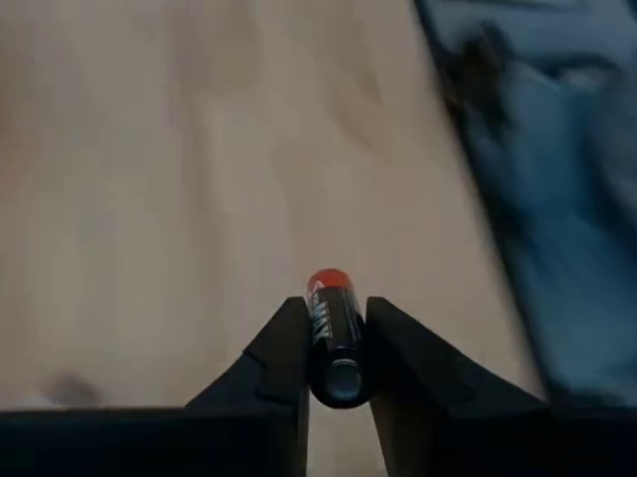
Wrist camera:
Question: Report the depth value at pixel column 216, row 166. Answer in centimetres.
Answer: 26.8cm

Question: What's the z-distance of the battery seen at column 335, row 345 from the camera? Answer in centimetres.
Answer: 8.4cm

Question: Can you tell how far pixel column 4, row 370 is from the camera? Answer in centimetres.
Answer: 19.5cm

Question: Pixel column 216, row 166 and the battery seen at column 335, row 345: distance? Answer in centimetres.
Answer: 20.7cm

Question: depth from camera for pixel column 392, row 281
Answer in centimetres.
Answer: 28.4cm

